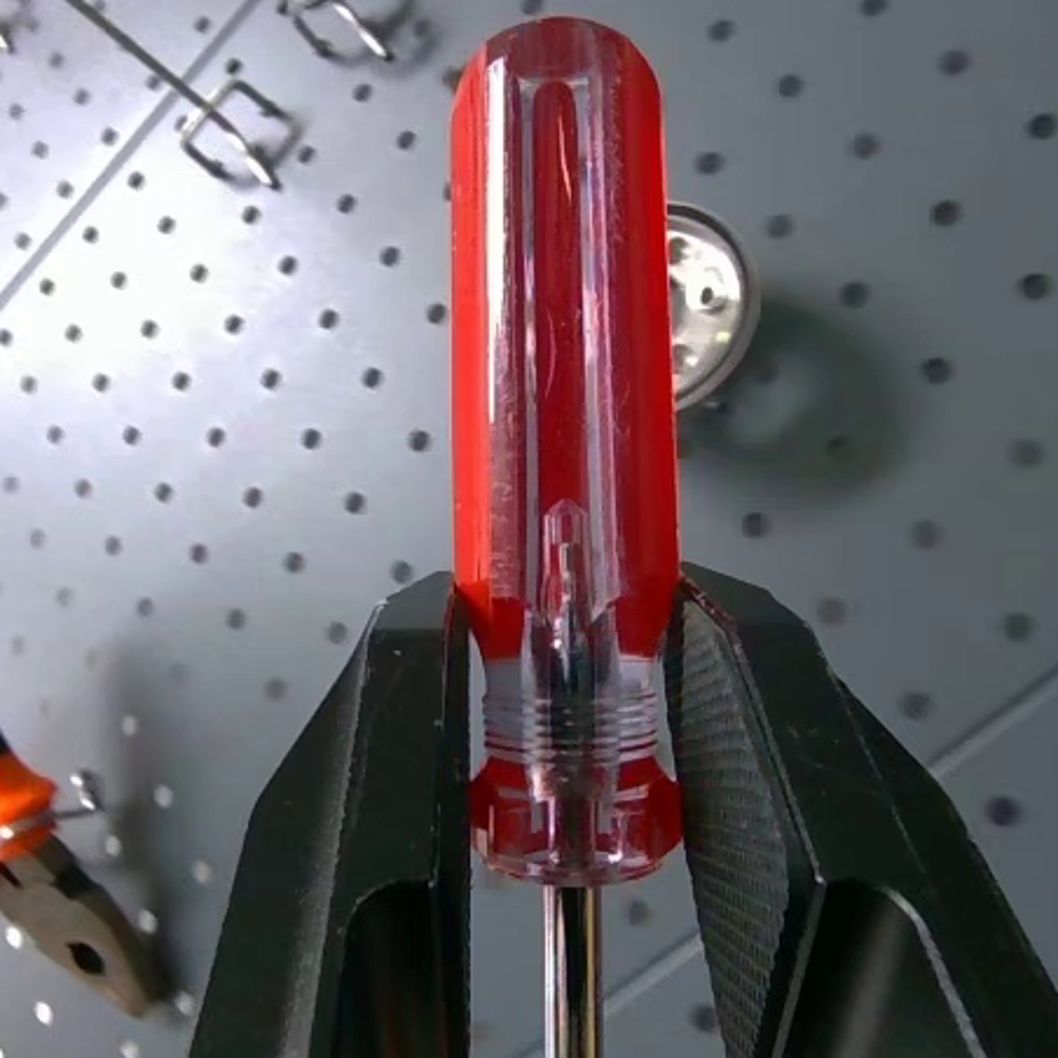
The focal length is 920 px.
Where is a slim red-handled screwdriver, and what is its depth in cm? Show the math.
Position in the image: (567, 401)
Opposite edges: (456, 550), (676, 544)
Size in the image = √((676 - 456)² + (550 - 544)²) = 220 px
Physical size ≈ 2.3 cm
Distance from the camera = focal length × physical size / size in the image = 920 × 2.3 / 220 = 9.6 cm
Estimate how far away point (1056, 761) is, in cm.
17.5
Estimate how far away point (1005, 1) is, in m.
0.200
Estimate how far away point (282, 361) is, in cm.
26.2
